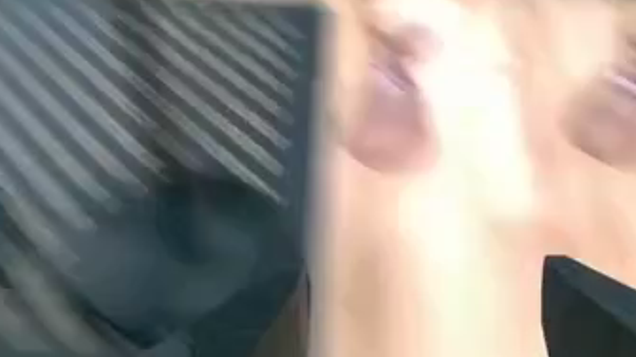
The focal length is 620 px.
Operator: how far pixel (528, 221) from pixel (63, 352)
[A] 31.2 centimetres [B] 54.2 centimetres
Robot: [A]
Operator: how far away is pixel (152, 84) from the camera in this shot
[A] 53.4 centimetres [B] 14.3 centimetres [C] 27.6 centimetres [D] 103.2 centimetres
Robot: [C]
Operator: Report the depth value at pixel (63, 352).
[A] 30.8 centimetres [B] 18.5 centimetres
Robot: [B]
